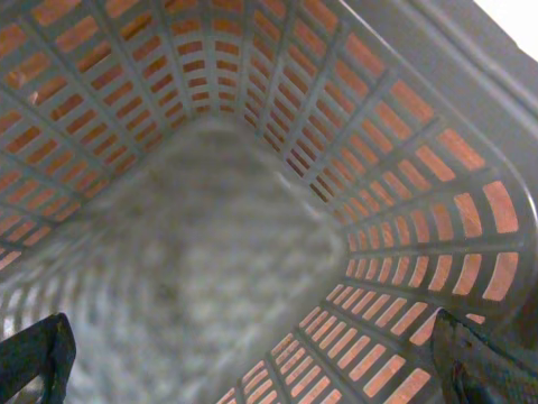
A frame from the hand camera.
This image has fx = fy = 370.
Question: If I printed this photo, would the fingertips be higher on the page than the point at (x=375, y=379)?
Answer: Yes.

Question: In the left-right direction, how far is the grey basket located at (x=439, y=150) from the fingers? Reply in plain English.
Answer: Estimate: 99 mm to the right.

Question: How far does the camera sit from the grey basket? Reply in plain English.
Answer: 194 mm.

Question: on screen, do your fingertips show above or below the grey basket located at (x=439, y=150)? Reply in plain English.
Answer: In the photo, the fingertips are below the grey basket located at (x=439, y=150).

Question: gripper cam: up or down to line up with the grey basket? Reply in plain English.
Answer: Up, as the camera sees it.

